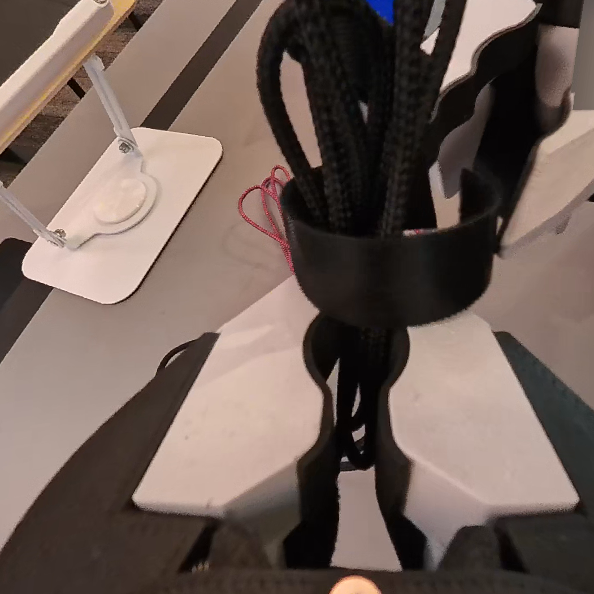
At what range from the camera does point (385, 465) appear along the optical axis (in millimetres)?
74

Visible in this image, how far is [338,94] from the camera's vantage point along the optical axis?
2.93 inches

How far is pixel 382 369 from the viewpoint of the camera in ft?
0.35

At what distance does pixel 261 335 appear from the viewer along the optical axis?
0.315ft

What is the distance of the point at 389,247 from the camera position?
0.265 ft

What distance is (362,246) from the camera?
0.262 feet

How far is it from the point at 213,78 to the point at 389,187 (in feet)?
2.02

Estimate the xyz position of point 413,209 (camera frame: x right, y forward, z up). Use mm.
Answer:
(33, 119, 24)

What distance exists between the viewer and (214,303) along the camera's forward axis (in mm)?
446

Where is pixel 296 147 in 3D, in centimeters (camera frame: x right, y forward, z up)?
(0.1, 8.7, 2.8)

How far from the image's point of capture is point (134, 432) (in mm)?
78

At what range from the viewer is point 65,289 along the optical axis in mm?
515

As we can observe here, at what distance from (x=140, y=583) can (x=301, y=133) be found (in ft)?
1.67

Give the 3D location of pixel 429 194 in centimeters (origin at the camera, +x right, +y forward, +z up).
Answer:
(3.9, 12.7, 3.0)
